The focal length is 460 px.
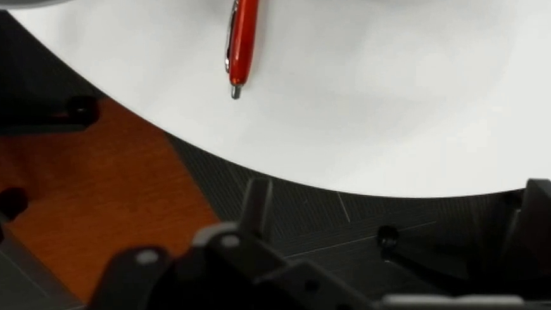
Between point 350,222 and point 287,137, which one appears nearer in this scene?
point 287,137

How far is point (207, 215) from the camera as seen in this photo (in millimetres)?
1400

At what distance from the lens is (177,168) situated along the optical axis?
1.299m

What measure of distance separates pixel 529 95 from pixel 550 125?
0.030m

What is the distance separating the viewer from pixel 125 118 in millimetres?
1210

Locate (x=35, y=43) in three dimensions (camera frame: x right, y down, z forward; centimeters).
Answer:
(-54.4, -25.5, 109.5)

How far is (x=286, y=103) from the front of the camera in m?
0.301

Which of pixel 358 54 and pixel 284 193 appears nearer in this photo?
pixel 358 54

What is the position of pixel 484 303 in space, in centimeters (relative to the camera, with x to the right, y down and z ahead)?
(4.3, 3.1, 9.4)

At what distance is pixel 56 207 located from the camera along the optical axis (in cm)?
140.1

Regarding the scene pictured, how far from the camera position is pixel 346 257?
1486 millimetres

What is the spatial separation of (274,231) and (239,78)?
3.878ft

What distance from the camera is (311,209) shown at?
136.7 cm

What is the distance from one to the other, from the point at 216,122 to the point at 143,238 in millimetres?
1247

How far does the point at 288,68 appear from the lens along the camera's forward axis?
0.287 m

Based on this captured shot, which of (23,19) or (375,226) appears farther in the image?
(375,226)

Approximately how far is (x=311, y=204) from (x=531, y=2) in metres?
1.124

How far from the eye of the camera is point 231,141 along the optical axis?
0.315 meters

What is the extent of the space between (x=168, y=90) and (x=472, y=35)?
0.189 m

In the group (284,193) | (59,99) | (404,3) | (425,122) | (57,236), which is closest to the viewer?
(404,3)

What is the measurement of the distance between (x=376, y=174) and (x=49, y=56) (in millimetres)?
1012

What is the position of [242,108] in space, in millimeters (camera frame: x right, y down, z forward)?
(-21, -30, 302)

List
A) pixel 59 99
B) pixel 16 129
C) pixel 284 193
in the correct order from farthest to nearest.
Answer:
pixel 284 193, pixel 59 99, pixel 16 129
